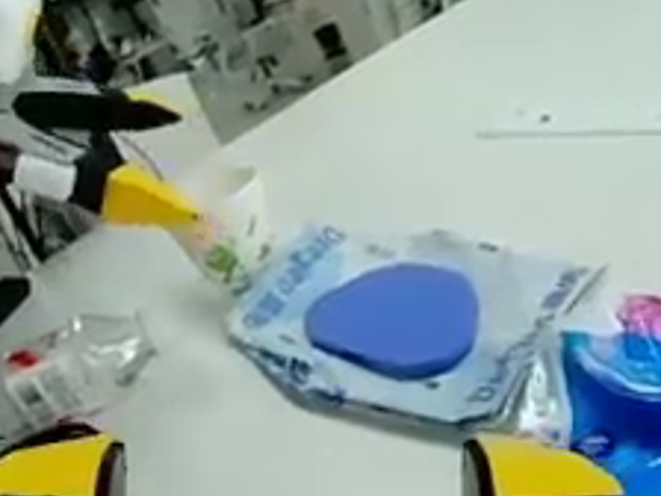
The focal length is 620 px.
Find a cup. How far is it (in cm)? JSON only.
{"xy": [231, 243], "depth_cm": 39.6}
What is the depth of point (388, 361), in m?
0.286
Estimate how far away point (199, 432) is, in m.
0.313
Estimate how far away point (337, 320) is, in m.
0.336
